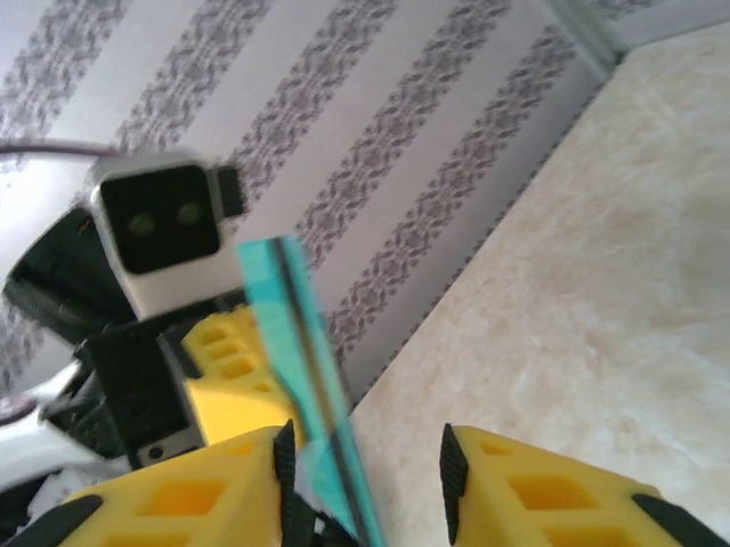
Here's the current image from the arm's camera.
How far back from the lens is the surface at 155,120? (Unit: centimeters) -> 61.0 centimeters
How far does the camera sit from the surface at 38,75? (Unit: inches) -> 22.4 inches
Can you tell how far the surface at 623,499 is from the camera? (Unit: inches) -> 2.4 inches
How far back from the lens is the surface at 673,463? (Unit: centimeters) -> 30.6 centimeters
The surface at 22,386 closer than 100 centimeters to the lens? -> yes
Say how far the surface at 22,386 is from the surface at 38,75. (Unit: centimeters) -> 42.7 centimeters
